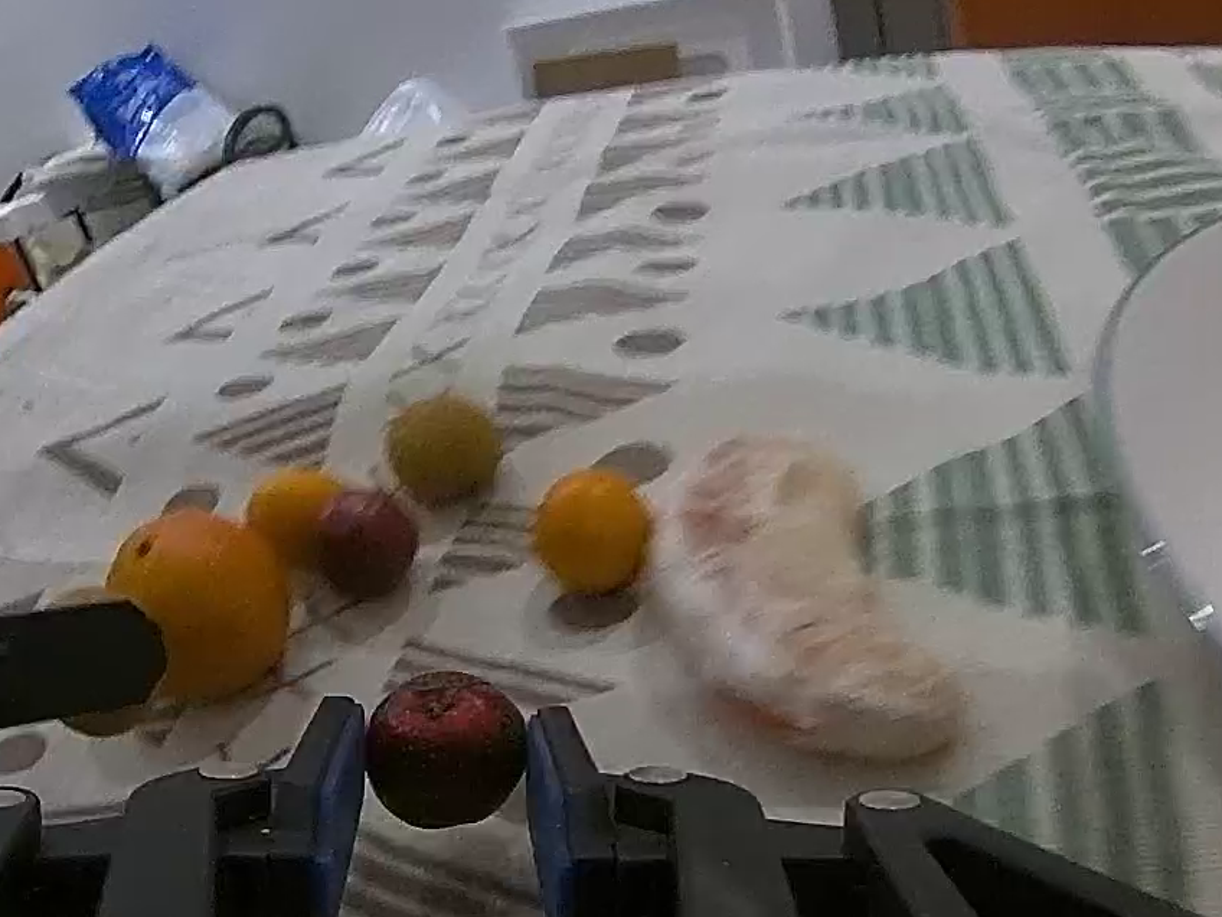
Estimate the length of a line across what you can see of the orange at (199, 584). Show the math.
True size ≈ 4.1 cm
Opposite edges: (166, 513), (248, 686)
Size in the image = √((248 − 166)² + (686 − 513)²) = 191 px
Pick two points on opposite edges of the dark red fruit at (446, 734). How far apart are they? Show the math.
True size ≈ 1.9 cm
Opposite edges: (446, 672), (446, 826)
Size in the image = 826 − 672 = 154 px
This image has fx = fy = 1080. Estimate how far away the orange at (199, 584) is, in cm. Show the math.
Depth = focal length × true size ÷ size in the image = 1080 × 4.1 ÷ 191 = 23.2 cm
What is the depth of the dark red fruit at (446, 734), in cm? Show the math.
Depth = focal length × true size ÷ size in the image = 1080 × 1.9 ÷ 154 = 13.3 cm
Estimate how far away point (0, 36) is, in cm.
201.9
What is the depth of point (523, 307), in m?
0.323
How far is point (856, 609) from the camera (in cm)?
18.0
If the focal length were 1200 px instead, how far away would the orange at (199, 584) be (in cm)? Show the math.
Depth = focal length × true size ÷ size in the image = 1200 × 4.1 ÷ 191 = 25.8 cm
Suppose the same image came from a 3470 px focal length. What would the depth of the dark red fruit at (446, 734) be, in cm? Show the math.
Depth = focal length × true size ÷ size in the image = 3470 × 1.9 ÷ 154 = 42.8 cm
